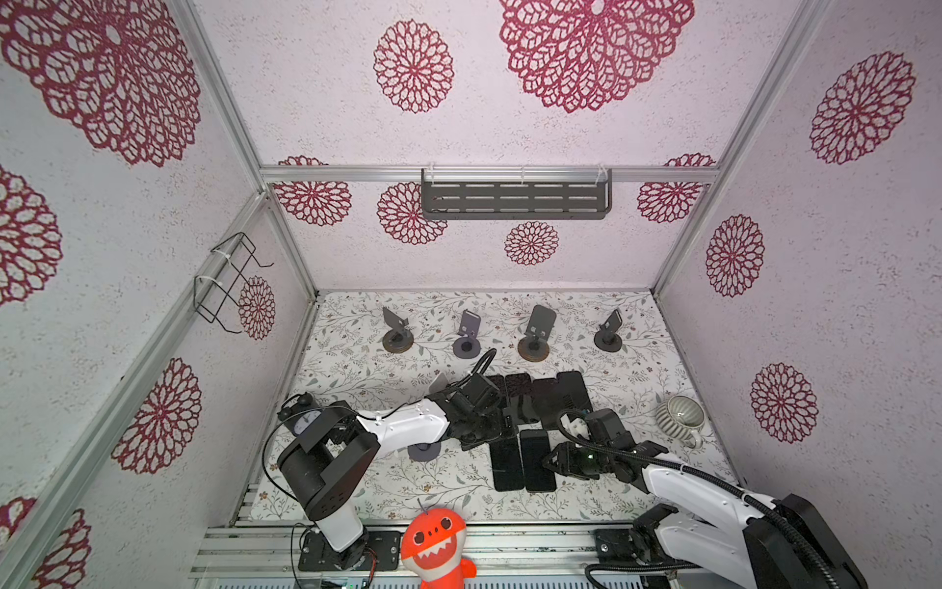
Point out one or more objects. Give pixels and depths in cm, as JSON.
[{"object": "black stand", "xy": [607, 339], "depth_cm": 107.2}, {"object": "red shark plush toy", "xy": [431, 536], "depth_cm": 69.3}]
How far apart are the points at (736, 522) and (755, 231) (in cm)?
70.8
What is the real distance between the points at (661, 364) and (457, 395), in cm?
67.2
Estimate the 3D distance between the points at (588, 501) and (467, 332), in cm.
51.8
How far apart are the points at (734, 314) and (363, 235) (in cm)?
104.7
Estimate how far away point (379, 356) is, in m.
1.076
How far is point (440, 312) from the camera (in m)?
1.185
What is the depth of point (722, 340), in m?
0.984
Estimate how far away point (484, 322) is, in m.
1.162
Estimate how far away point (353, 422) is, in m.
0.503
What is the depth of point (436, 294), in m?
1.236
